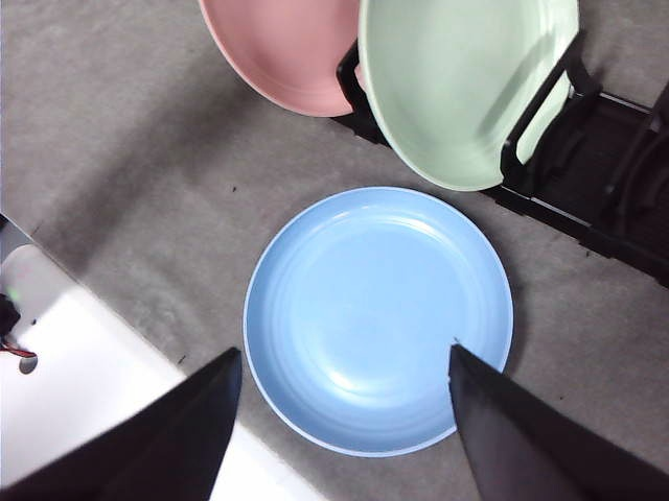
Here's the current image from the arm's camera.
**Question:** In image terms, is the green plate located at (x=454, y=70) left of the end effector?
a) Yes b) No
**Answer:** b

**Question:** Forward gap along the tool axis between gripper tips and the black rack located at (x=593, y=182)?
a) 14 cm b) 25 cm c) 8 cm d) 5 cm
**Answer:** b

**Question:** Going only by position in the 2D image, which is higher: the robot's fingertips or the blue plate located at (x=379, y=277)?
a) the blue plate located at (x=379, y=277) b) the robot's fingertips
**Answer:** a

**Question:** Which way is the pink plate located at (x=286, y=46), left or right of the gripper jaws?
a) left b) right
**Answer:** a

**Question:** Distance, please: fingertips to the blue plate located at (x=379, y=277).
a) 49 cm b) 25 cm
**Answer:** b

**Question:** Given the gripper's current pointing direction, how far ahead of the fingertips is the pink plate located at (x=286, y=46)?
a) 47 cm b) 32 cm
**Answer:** b

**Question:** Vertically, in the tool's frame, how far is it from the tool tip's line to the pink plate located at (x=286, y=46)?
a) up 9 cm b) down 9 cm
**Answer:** a

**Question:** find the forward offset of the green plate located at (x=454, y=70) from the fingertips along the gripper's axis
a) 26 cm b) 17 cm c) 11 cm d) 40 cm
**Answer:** a

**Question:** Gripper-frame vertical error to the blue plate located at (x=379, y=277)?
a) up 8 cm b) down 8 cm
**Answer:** b

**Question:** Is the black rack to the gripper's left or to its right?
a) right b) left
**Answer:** a

